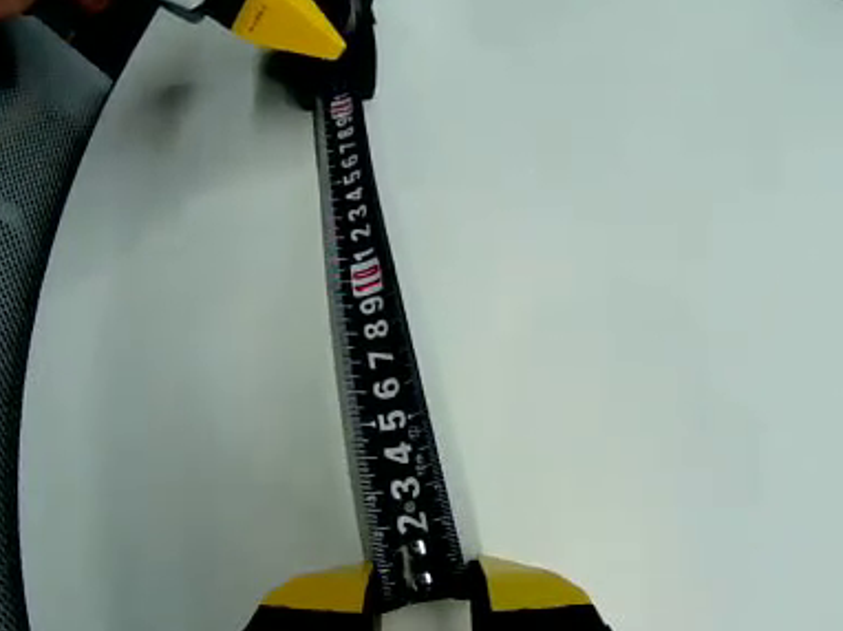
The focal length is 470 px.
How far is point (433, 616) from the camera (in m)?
0.118
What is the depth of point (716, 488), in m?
0.128
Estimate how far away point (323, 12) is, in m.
0.169
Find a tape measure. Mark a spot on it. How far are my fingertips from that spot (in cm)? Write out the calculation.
Where the fingertips would meet: pixel (426, 557), depth ~ 12.5 cm
Tape measure: pixel (398, 475), depth ~ 12.4 cm
Ahead = object depth - fingertip depth = 12.4 - 12.5 = -0.1 cm
Right of the fingertips ~ -0.8 cm
Down from the fingertips ~ -2.6 cm
Straight-line distance = sqrt(ahead**2 + right**2 + down**2) = sqrt((-0.1)**2 + (-0.8)**2 + (-2.6)**2) = 2.7 cm
